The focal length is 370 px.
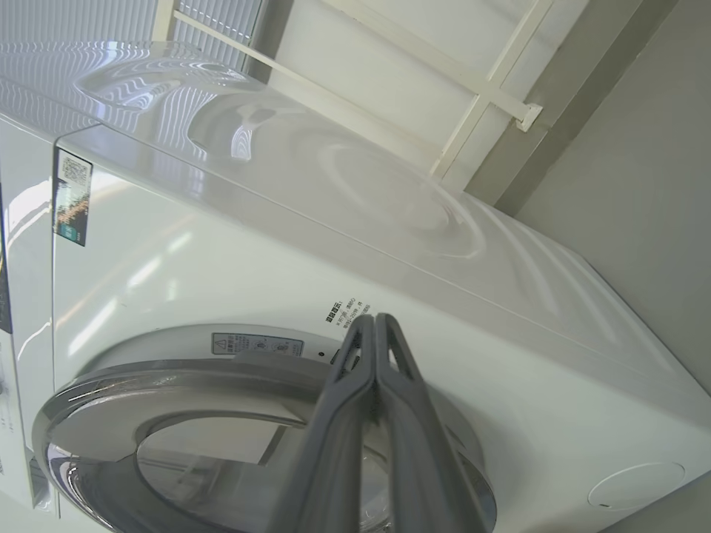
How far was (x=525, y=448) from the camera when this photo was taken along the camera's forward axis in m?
0.346

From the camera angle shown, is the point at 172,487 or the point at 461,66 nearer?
the point at 172,487

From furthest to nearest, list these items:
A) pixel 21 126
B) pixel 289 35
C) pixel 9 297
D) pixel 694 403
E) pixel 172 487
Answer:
pixel 289 35
pixel 172 487
pixel 694 403
pixel 9 297
pixel 21 126

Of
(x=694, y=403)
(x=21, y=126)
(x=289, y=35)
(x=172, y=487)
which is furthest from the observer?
(x=289, y=35)

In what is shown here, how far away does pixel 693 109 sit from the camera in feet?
2.117

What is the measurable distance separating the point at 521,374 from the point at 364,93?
2.823 ft

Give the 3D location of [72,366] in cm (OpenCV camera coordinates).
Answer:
(-25.2, 8.9, 32.7)

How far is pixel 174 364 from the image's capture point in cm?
27.5

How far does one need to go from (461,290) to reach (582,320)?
17.3cm

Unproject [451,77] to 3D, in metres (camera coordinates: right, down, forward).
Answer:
(0.240, -0.477, 0.920)

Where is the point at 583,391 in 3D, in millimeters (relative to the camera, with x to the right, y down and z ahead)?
(188, 103, 299)

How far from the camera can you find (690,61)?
69.0 centimetres

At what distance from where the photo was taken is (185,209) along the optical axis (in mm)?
239

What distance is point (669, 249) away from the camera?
587mm

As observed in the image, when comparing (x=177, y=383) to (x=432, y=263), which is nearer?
(x=177, y=383)

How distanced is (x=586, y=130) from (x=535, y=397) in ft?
2.838

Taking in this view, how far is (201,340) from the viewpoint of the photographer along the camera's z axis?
0.286m

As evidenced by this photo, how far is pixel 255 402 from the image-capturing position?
0.269 m

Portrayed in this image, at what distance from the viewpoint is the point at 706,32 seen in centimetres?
67.8

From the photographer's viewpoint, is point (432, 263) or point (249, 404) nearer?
point (249, 404)

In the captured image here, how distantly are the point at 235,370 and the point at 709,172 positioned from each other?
0.763m

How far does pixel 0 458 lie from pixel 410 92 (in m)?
1.034

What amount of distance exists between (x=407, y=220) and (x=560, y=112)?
78.0 centimetres
